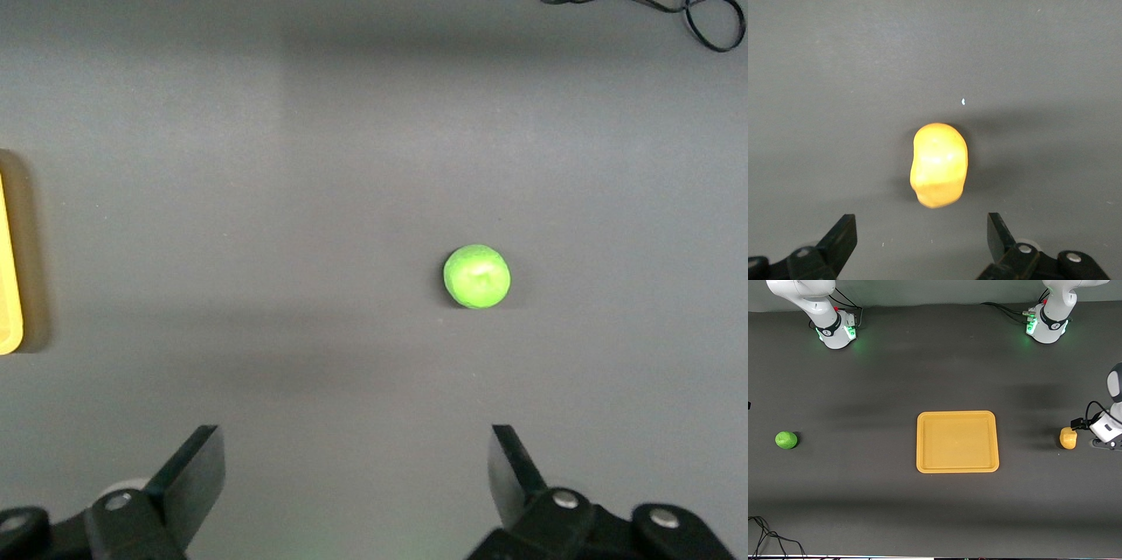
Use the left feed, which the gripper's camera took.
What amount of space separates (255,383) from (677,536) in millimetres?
572

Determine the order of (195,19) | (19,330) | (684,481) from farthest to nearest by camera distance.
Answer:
(684,481) → (19,330) → (195,19)

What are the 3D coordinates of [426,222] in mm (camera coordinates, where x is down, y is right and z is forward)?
(-73, 60, 557)

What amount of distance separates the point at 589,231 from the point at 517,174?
115 millimetres

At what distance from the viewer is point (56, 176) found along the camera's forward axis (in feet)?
1.835

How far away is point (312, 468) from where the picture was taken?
2.076ft

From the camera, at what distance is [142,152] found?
1.805 feet

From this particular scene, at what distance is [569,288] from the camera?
1.865ft

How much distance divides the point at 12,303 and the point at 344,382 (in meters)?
0.436

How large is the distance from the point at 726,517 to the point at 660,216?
1.450ft

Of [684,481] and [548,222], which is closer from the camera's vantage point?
[548,222]

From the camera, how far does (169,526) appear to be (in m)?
0.116

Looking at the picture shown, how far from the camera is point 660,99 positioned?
0.520 metres

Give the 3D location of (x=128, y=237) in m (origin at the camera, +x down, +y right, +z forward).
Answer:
(-0.057, -0.317, 0.573)

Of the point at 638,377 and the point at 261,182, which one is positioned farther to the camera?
the point at 638,377

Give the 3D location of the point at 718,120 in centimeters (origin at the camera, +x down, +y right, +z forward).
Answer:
(-18.8, 39.9, 52.2)

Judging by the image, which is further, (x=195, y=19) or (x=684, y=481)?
(x=684, y=481)

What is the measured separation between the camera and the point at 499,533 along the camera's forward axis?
0.281ft

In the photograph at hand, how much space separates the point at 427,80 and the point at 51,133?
1.515 feet

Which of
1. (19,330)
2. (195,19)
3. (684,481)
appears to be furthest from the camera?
(684,481)

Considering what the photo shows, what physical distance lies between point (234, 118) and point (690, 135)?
54.0 cm

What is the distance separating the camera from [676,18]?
1.650ft

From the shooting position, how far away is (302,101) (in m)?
0.533
